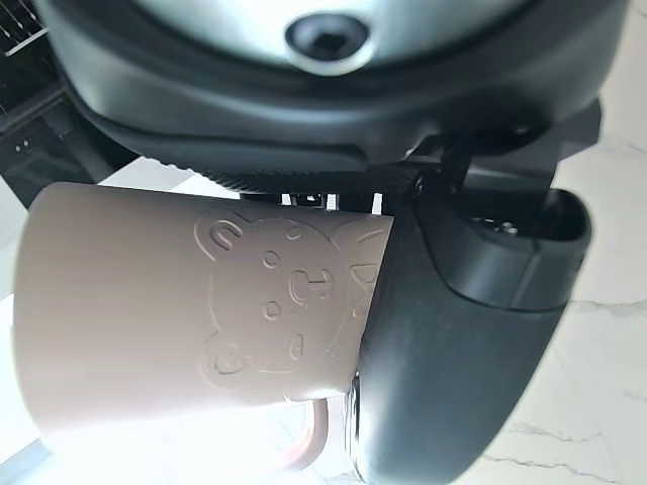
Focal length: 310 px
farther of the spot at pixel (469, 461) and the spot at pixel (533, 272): The spot at pixel (469, 461).
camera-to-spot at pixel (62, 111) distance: 11.7 inches.
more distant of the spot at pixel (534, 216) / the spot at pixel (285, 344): The spot at pixel (285, 344).
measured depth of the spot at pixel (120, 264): 3.1 inches.
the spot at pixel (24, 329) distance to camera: 2.7 inches.
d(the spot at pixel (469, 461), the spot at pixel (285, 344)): 2.6 inches.
